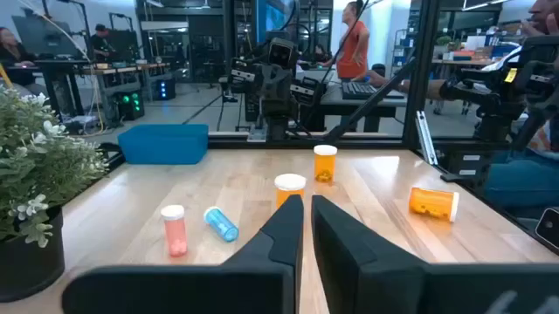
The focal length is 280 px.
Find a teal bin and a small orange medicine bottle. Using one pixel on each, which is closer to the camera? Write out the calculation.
Teal bin: pixel (155, 144), depth ≈ 62.6 cm
Small orange medicine bottle: pixel (433, 203), depth ≈ 43.9 cm
Depths: 43.9 < 62.6
Closer: small orange medicine bottle
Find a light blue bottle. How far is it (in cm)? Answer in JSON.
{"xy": [216, 219], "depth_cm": 40.2}
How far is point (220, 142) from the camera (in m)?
0.75
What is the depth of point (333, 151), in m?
0.56
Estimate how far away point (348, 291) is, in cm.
6.5
